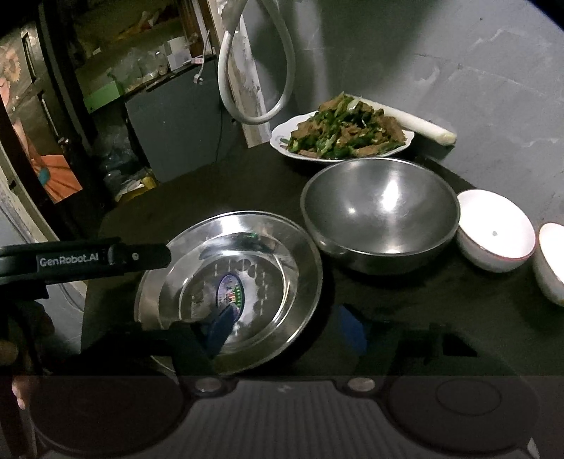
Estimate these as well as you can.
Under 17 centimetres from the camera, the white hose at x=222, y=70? no
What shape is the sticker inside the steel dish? Oval
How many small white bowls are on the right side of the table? There are two small white bowls.
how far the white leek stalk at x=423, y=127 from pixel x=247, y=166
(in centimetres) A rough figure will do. 25 centimetres
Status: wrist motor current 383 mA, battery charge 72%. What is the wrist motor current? 383 mA
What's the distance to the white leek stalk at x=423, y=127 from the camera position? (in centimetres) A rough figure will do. 28 centimetres
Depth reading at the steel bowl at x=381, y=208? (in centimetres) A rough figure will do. 23 centimetres
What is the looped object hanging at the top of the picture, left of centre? A white hose
